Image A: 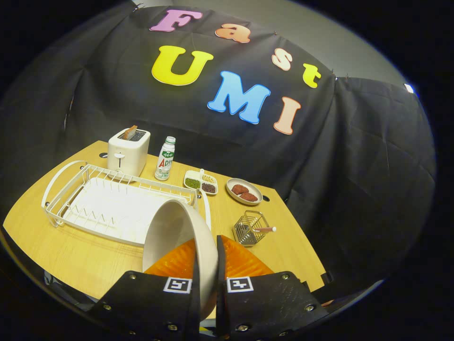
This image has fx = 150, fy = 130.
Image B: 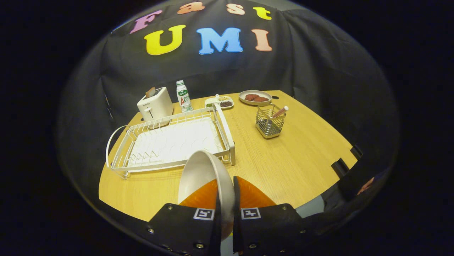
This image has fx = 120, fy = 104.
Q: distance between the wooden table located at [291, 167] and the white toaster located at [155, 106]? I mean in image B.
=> 0.550 meters
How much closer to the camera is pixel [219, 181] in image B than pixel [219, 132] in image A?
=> 0.792 meters
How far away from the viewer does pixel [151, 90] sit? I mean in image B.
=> 0.441 meters
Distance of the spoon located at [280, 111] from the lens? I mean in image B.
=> 0.298 meters
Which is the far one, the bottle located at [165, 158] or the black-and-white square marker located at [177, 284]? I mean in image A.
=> The bottle
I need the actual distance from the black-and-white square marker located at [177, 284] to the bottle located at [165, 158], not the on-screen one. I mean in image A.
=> 0.521 meters
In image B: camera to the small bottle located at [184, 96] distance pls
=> 0.483 meters
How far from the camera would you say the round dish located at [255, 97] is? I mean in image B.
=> 0.662 meters
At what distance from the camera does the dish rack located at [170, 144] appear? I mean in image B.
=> 0.375 meters
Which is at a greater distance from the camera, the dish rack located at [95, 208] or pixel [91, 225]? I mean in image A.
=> The dish rack located at [95, 208]
